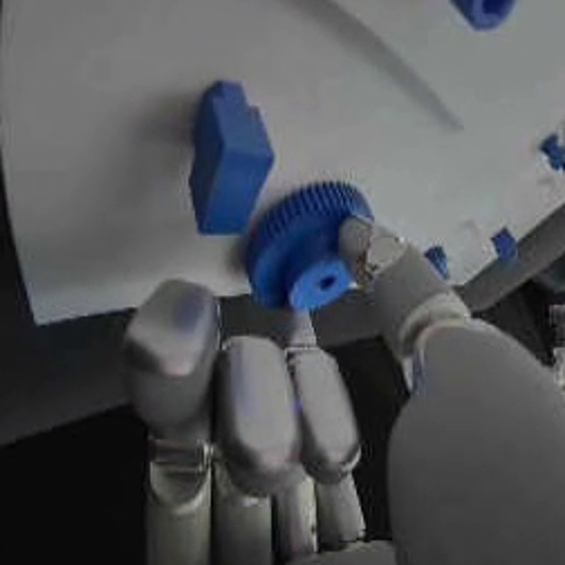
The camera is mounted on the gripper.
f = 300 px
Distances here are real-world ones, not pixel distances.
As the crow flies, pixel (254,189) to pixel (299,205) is 4.6 cm.
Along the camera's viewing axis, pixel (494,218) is 20.3 cm out.
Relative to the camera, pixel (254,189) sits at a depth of 7.5 cm.
